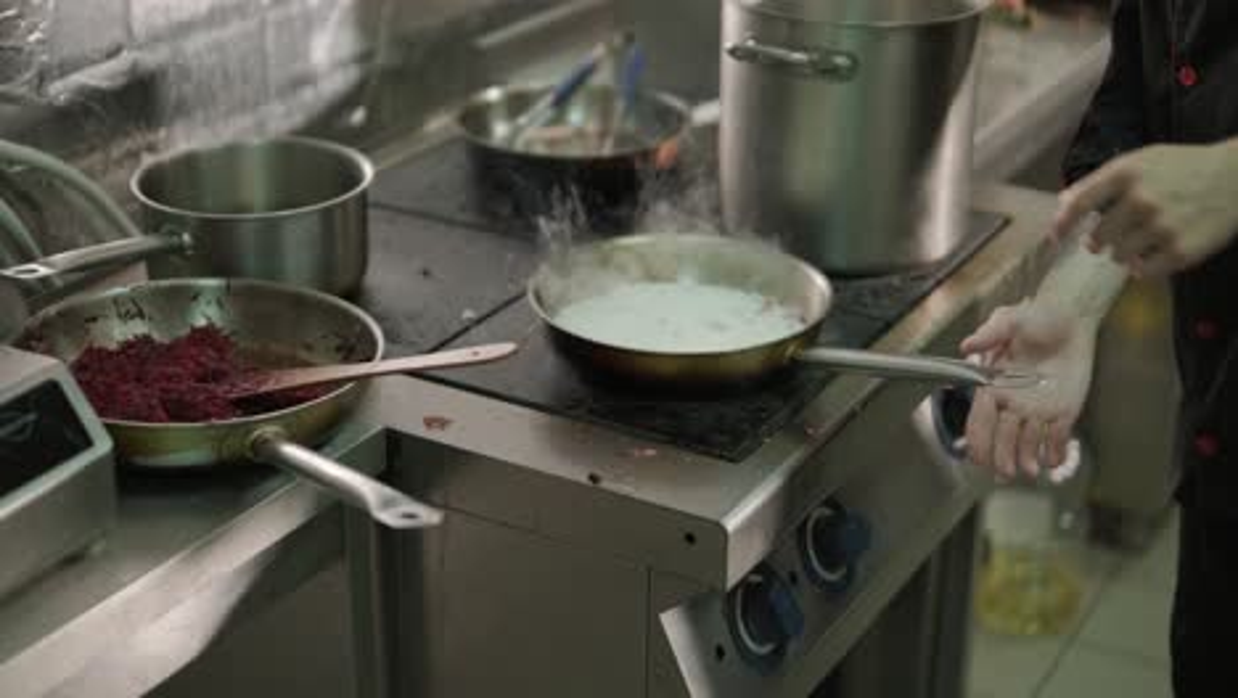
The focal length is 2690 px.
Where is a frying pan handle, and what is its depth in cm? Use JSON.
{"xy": [919, 368], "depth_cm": 228.6}
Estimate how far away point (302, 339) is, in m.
2.401
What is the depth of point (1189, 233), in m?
2.083
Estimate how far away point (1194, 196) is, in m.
2.083
